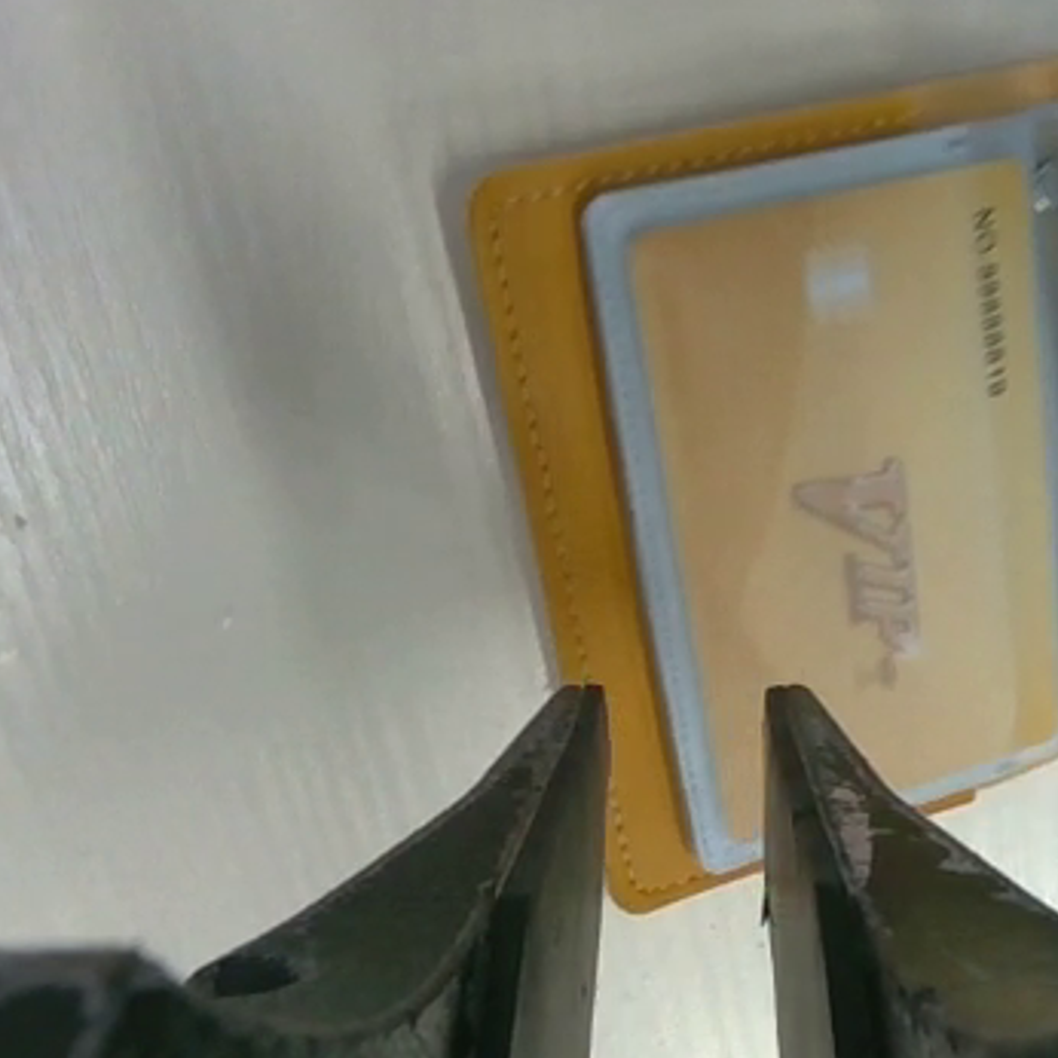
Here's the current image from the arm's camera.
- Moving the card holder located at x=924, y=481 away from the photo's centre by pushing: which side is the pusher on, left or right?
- Left.
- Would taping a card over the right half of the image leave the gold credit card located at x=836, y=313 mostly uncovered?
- No.
